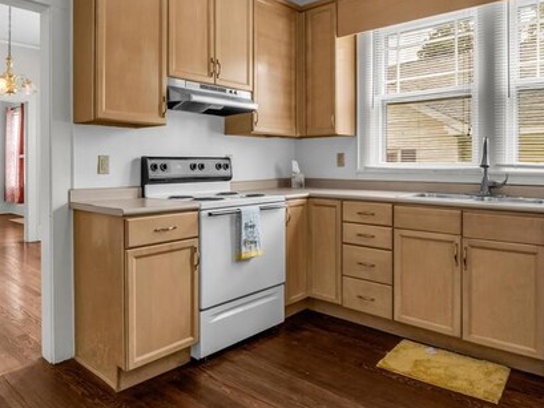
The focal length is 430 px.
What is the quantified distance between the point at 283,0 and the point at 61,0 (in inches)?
69.3

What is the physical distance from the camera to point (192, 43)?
9.07 ft

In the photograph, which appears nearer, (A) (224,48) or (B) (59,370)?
(B) (59,370)

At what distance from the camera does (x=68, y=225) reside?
2550 mm

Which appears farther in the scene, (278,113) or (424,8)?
(278,113)

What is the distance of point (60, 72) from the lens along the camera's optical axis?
7.98 ft

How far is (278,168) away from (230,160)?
2.06 feet

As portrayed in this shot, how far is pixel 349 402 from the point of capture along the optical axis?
2194 mm

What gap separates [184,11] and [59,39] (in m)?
0.78

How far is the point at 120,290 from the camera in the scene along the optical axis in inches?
86.7

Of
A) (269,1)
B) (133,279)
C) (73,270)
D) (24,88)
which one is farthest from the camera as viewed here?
(24,88)

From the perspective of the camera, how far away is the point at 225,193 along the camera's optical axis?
10.7 ft

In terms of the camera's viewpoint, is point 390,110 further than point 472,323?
Yes

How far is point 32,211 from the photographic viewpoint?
607 centimetres

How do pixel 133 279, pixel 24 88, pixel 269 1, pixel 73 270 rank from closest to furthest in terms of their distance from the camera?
pixel 133 279, pixel 73 270, pixel 269 1, pixel 24 88

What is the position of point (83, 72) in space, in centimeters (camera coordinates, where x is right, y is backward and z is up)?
(-108, -238, 76)

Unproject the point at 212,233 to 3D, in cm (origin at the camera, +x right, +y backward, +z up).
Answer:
(-36, -256, -17)

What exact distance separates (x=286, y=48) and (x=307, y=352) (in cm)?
239

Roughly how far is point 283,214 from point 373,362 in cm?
109

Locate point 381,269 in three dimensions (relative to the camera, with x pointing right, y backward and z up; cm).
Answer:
(74, -297, -43)

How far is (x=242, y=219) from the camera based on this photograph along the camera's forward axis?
269 cm

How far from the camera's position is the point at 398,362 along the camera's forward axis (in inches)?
103

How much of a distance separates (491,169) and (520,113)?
0.43 meters
